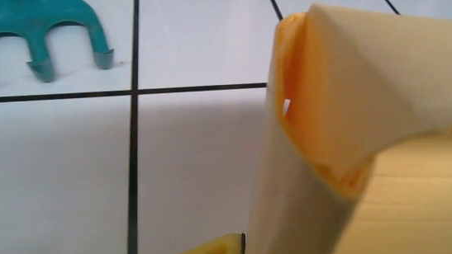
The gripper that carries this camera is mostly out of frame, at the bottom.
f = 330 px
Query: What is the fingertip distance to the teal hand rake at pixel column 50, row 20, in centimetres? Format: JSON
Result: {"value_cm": 18.6}
